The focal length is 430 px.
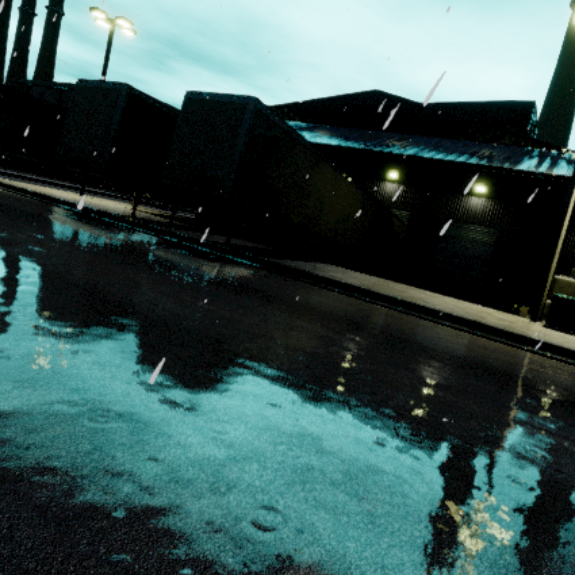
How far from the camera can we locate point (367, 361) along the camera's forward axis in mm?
5580

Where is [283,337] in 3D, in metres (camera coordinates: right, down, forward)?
(-0.03, 0.67, 5.87)

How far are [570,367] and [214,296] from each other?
7225 millimetres

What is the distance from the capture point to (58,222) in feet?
42.5

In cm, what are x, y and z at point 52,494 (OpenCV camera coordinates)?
(-109, 97, 217)

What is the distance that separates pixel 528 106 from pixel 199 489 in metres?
25.8

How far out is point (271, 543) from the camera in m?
2.12

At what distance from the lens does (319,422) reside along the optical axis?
3.52 metres

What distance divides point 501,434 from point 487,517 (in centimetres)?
161

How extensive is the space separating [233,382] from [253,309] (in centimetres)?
329

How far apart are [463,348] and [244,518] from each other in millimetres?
6672

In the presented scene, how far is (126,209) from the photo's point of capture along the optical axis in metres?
23.7

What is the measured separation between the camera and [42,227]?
11.1 meters

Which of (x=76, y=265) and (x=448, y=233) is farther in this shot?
(x=448, y=233)

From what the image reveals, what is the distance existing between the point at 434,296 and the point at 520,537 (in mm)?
12326

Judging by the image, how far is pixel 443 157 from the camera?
18.2m

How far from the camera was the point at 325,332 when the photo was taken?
265 inches

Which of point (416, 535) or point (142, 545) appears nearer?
point (142, 545)

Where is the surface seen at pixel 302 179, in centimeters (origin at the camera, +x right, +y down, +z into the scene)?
(56, -370, 1465)

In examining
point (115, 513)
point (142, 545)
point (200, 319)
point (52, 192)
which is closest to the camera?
point (142, 545)

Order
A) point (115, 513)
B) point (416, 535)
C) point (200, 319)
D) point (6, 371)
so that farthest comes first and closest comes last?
1. point (200, 319)
2. point (6, 371)
3. point (416, 535)
4. point (115, 513)

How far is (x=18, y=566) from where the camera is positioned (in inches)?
69.5

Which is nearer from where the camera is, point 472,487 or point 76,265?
point 472,487
